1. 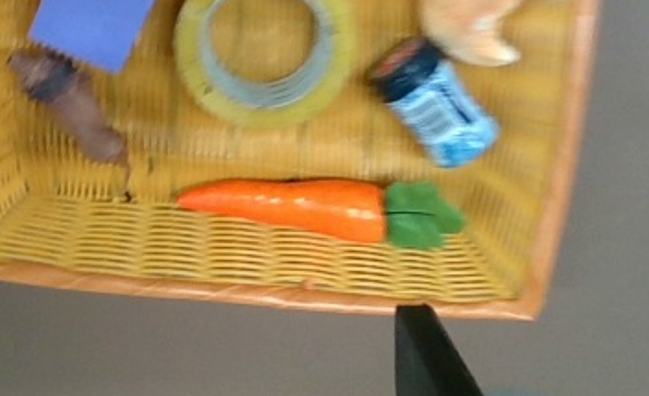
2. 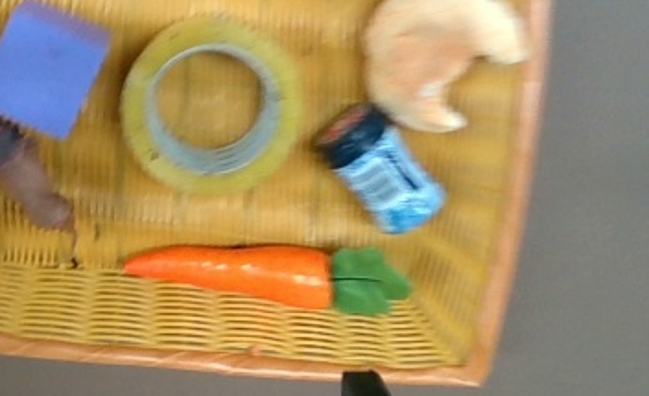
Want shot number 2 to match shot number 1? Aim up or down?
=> Down
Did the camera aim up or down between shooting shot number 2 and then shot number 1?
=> Down
